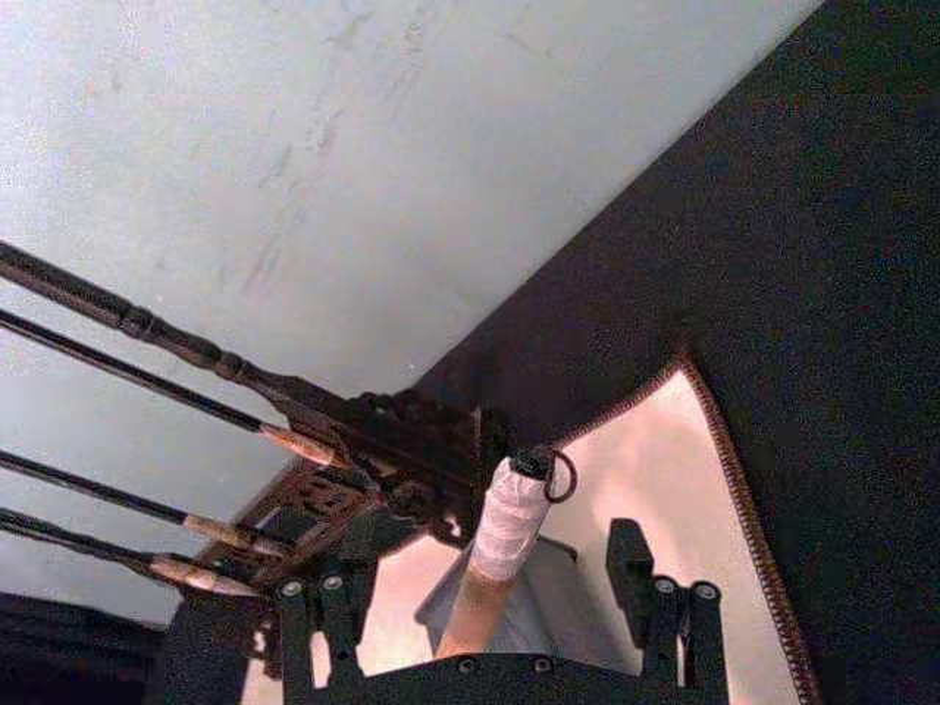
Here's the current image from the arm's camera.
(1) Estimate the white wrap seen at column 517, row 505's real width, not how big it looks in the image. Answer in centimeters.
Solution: Probably around 1.4 centimeters.
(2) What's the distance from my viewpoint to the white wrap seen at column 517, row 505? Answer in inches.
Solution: 5.2 inches from the camera.
